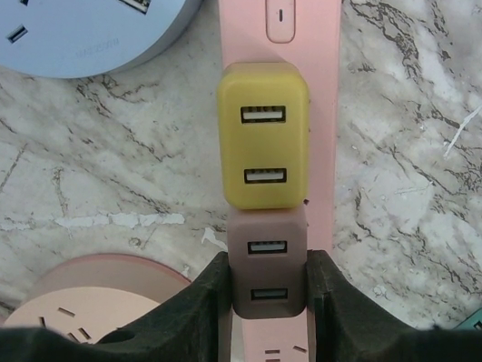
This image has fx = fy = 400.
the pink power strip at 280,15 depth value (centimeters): 13.9
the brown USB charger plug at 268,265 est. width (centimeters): 2.5
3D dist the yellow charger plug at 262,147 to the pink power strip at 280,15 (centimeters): 5.8
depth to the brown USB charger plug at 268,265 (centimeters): 12.8
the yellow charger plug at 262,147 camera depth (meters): 0.112
